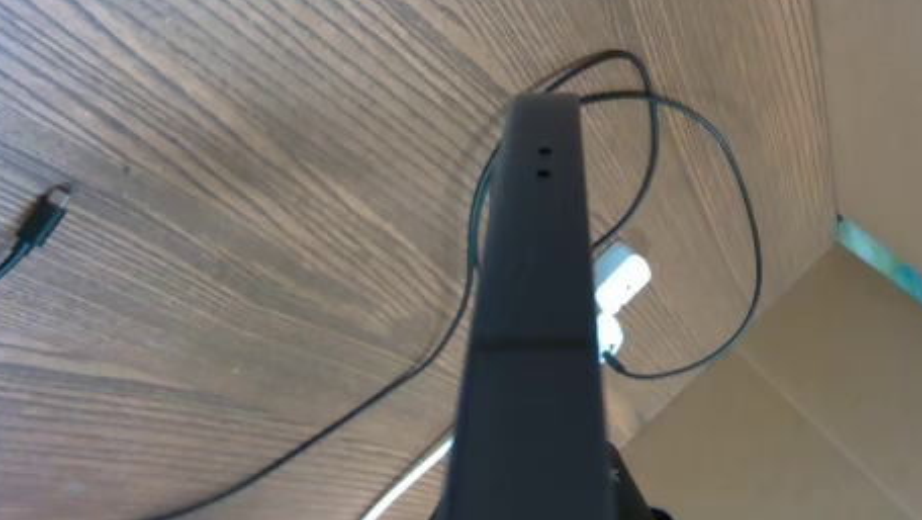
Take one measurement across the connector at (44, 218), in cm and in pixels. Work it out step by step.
Actual size ≈ 3.2 cm
Edge pixels: (25, 244), (67, 188)
Size in the image = sqrt((67 - 25)^2 + (244 - 188)^2) = 70 px
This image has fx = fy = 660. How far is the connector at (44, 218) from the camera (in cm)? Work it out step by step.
Depth = focal length * actual size / size in the image = 660 * 3.2 / 70 = 30.2 cm
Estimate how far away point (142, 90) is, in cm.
30.1
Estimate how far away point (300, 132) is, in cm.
36.0
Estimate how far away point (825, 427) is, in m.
0.84
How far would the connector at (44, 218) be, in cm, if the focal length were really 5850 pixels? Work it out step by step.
Depth = focal length * actual size / size in the image = 5850 * 3.2 / 70 = 267.4 cm
